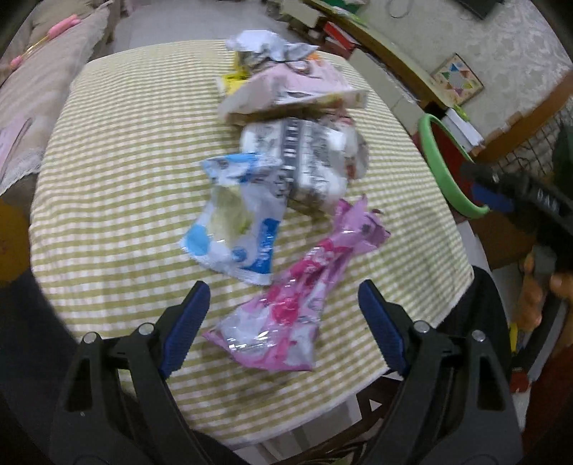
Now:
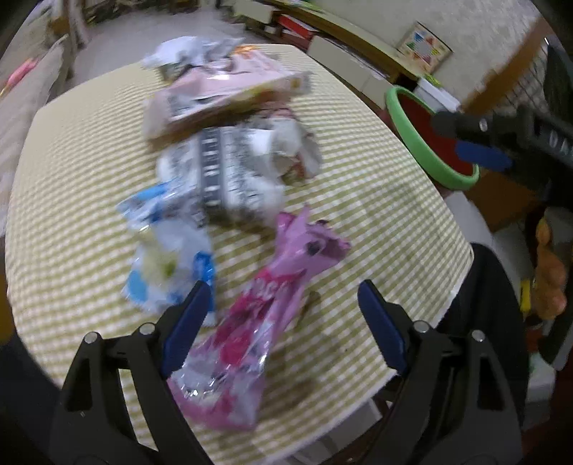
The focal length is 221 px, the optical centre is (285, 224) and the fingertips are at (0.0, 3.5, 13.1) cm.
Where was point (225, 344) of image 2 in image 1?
[275, 303]
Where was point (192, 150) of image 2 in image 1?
[276, 132]
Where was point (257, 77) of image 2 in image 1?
[329, 85]
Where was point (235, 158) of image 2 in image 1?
[310, 148]
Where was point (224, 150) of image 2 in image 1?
[302, 139]
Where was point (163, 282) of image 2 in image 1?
[232, 238]
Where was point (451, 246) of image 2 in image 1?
[456, 263]
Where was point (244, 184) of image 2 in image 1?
[315, 170]
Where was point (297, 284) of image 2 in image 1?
[343, 259]
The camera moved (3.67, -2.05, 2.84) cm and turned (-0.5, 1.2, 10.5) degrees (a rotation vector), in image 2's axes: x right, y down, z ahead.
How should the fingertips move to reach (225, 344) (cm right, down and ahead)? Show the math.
In image 1: (275, 303)
Lens distortion: too large to triangulate
Depth ~ 11.1 cm
Right of the camera ~ -3.5 cm
Down from the camera ~ 7.0 cm
From the fingertips = (right, down, depth) - fingertips = (-3.5, 7.0, 11.1) - (0.0, 3.5, 13.1) = (-3.5, 3.5, -2.0) cm
Between the fingers? no
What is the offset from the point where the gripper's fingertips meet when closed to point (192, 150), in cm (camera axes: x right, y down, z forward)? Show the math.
In image 1: (276, 132)
Lens distortion: too large to triangulate
Depth ~ 12.4 cm
Right of the camera ~ -5.9 cm
Down from the camera ~ -4.6 cm
From the fingertips = (right, down, depth) - fingertips = (-5.9, -4.6, 12.4) - (0.0, 3.5, 13.1) = (-5.9, -8.1, -0.7) cm
Between the fingers? no
